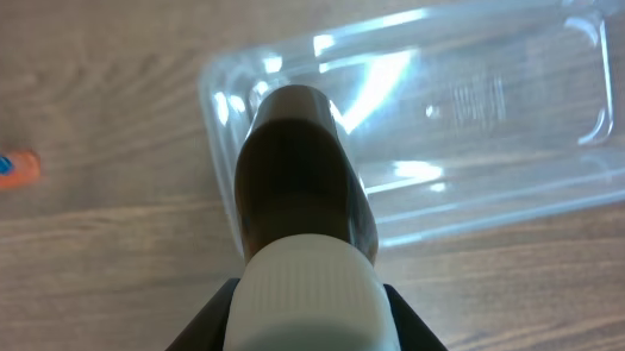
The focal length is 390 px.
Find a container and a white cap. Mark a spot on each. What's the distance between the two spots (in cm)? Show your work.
Container: pixel (506, 94), depth ~ 32.4 cm
White cap: pixel (311, 323), depth ~ 6.6 cm
Gap across the image ~ 18.6 cm
Depth gap = 32.4 - 6.6 = 25.8 cm
Total distance = sqrt(gap across the image**2 + depth gap**2) = sqrt(18.6**2 + 25.8**2) = 31.8 cm
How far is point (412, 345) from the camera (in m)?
0.064
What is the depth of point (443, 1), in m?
0.314
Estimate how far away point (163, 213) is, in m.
0.336
